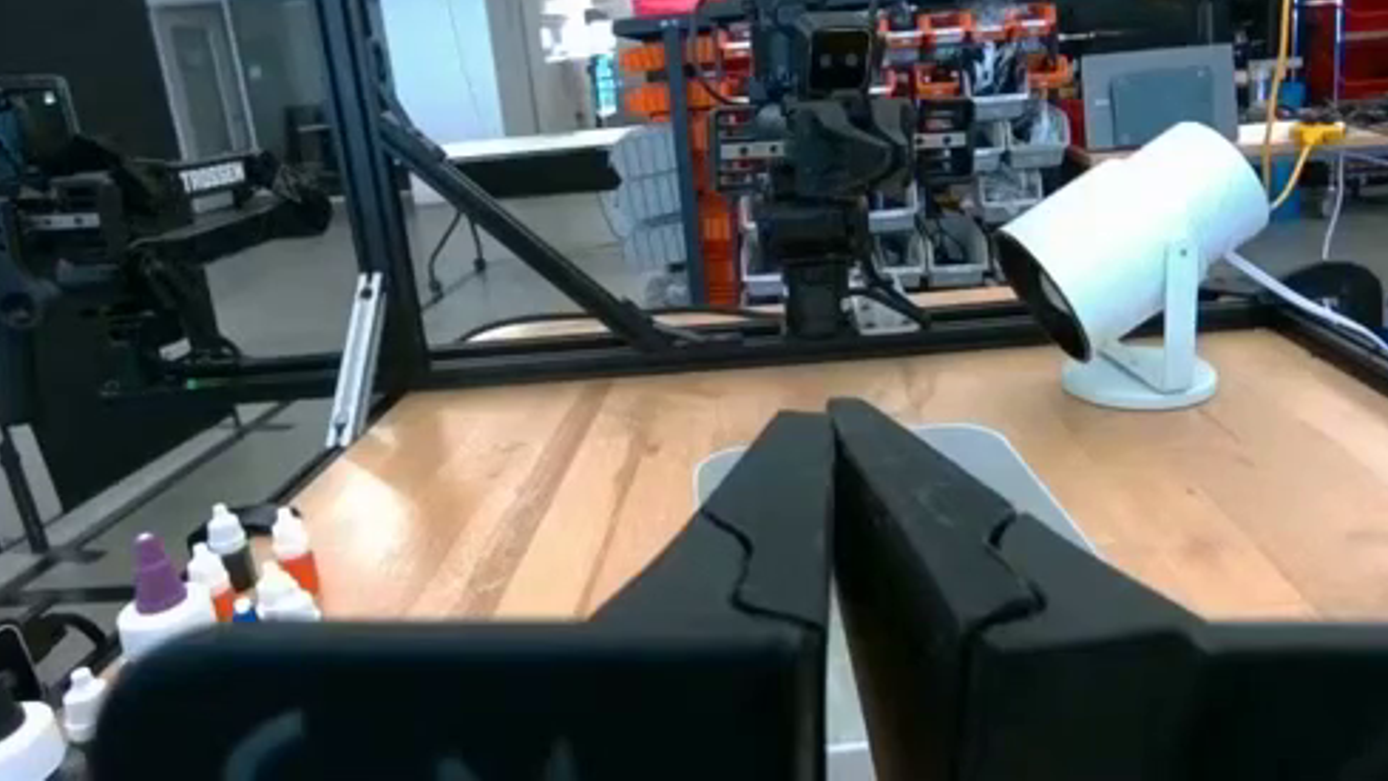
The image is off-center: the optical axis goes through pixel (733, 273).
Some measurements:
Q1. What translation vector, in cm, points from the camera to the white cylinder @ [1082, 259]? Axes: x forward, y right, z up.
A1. [58.9, 22.2, 0.9]

